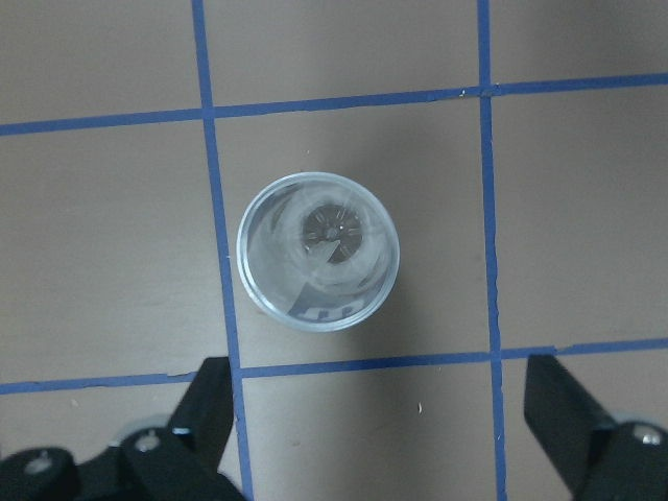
The camera is separated from the spot at pixel [432, 343] by 44.7 cm.
Straight-line distance, the spot at pixel [72, 359] to the spot at pixel [236, 151]: 24.7 cm.
Relative to the camera, the spot at pixel [145, 221] sits at a depth of 44.1 cm.
The camera sees the spot at pixel [363, 328] at a depth of 44.7 cm.
The spot at pixel [72, 359] sits 45.4 cm from the camera.
The distance from the camera to the spot at pixel [236, 151] comes out to 43.4 cm.
